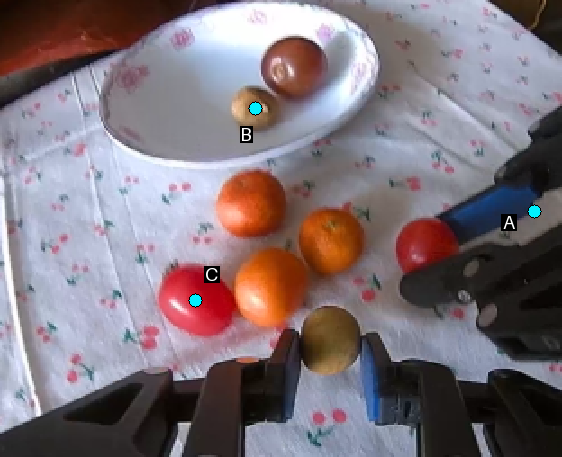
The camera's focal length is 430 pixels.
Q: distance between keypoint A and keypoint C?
18.2 centimeters.

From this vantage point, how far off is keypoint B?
24.0 centimeters.

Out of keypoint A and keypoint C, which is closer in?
Keypoint C.

